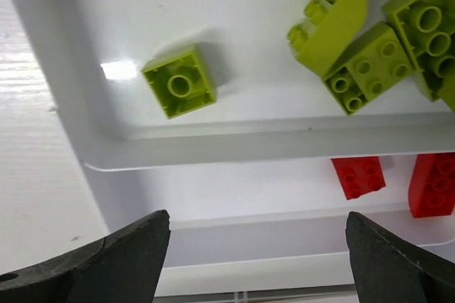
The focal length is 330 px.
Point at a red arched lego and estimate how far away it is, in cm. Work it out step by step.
Location: (360, 175)
Opposite edges: (340, 180), (380, 165)
Size in the image = √((380 - 340)² + (180 - 165)²) = 43 px
Physical size ≈ 3.1 cm
Distance from the camera = focal length · physical size / size in the image = 330 · 3.1 / 43 = 23.8 cm
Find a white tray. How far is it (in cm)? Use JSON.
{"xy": [94, 29], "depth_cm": 18.8}
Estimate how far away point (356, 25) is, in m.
0.17
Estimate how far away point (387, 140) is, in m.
0.22
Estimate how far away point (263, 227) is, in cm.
28.3
